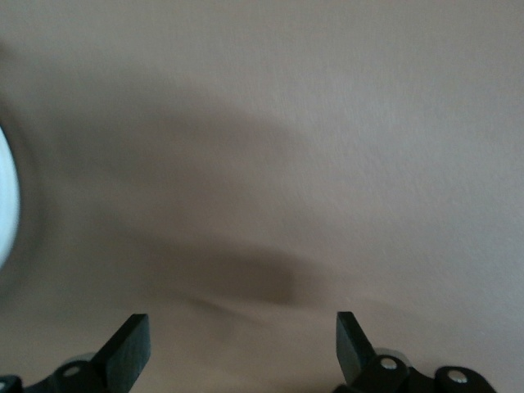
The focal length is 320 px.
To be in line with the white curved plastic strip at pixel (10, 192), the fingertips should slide 110 millimeters to the left.
